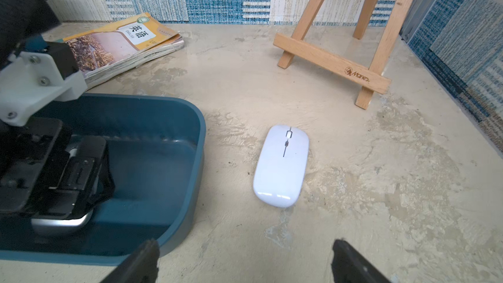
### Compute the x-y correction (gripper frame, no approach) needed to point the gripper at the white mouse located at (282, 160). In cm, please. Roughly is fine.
Right by 4 cm, down by 4 cm.

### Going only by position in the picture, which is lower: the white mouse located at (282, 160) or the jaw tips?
The jaw tips.

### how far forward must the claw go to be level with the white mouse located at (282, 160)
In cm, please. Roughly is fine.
14 cm.

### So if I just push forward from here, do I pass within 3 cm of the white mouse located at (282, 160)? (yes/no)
No.

